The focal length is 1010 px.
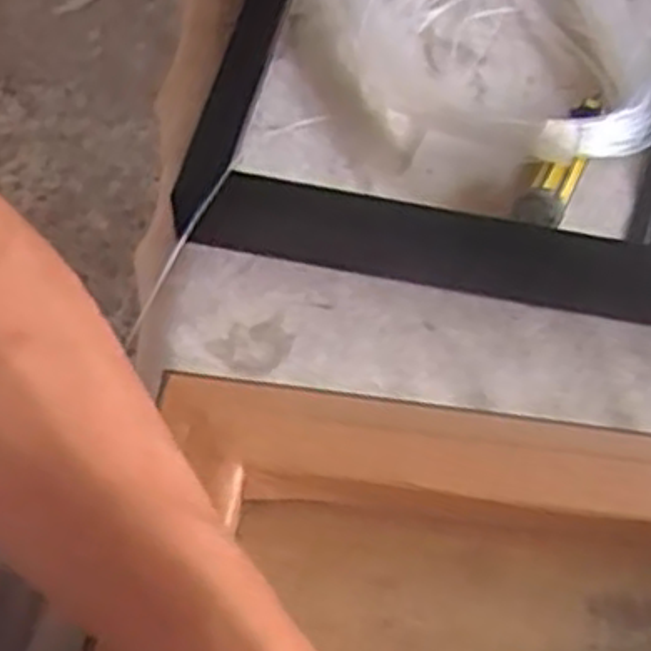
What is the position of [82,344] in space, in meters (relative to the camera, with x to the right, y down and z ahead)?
(-0.069, 0.006, 0.298)

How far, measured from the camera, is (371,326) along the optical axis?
0.42 m

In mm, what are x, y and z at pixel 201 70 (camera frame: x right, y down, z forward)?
(-62, -128, 522)

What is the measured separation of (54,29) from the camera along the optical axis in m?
1.78

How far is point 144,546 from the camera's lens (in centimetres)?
26.6

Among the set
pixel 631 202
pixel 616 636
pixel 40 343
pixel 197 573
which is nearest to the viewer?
pixel 197 573

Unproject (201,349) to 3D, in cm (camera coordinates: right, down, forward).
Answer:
(-5.0, 1.0, 41.5)

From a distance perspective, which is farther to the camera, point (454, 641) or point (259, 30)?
point (259, 30)

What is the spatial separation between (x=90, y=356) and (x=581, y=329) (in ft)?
0.70

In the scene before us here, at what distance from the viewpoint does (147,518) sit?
0.27 m

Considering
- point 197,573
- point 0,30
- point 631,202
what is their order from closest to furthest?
1. point 197,573
2. point 631,202
3. point 0,30

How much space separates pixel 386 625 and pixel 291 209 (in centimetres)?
17.9

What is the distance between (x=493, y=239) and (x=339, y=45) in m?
0.15

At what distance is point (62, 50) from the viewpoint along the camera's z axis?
1742mm

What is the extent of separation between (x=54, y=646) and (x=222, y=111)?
0.26 m

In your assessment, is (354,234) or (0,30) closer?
(354,234)

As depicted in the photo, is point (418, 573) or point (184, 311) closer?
point (418, 573)

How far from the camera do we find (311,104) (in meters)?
0.49

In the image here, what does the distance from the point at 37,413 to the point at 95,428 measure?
0.02m

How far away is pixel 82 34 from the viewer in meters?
1.76

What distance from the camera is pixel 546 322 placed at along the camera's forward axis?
16.64 inches

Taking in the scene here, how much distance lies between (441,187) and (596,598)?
210 mm

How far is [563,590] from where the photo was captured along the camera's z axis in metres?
0.35
